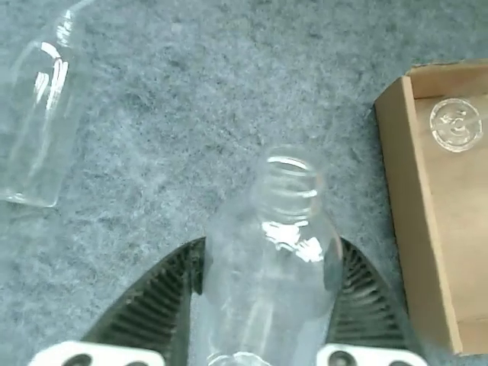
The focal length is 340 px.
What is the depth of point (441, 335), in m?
0.183
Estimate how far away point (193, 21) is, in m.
0.231
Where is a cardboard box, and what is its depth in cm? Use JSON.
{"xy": [431, 229], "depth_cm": 18.3}
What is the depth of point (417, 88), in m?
0.213
